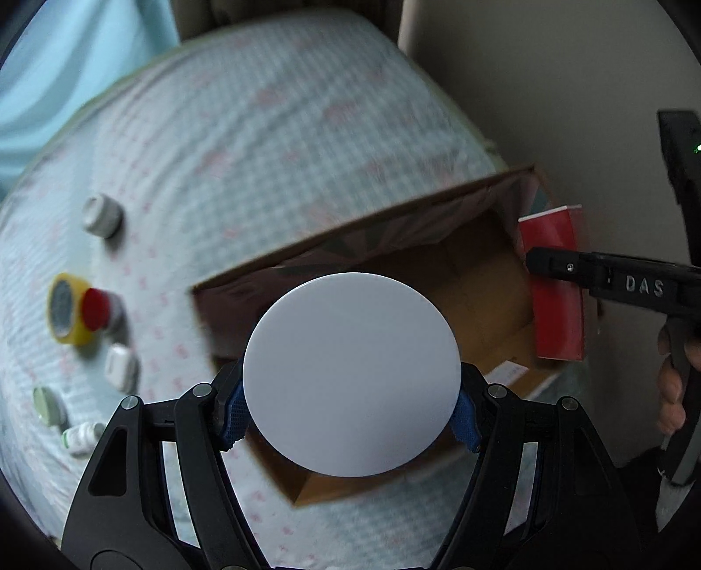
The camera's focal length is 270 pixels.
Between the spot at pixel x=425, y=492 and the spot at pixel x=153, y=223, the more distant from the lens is the spot at pixel x=153, y=223.
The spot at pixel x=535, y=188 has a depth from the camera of 204 millimeters.
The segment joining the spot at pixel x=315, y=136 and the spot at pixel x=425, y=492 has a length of 416 millimeters.
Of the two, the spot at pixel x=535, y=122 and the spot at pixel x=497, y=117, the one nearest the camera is the spot at pixel x=535, y=122.
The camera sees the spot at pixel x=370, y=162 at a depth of 286 millimeters.
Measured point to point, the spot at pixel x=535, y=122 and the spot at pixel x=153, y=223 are 627 millimeters apart.
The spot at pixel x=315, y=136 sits 292 millimeters from the camera.
